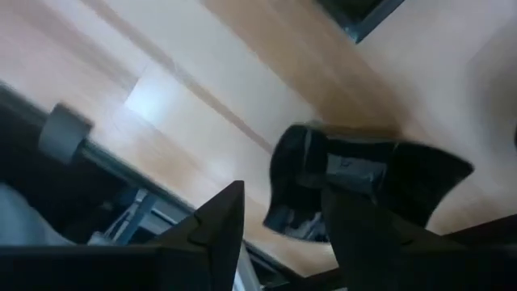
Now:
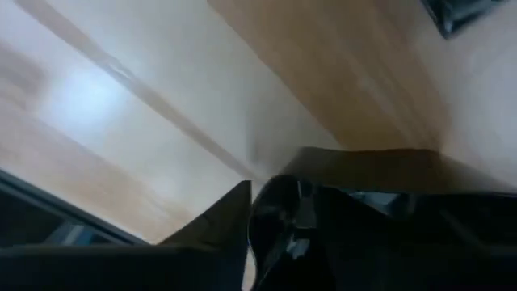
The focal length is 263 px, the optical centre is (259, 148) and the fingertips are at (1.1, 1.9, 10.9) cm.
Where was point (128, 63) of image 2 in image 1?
[184, 64]
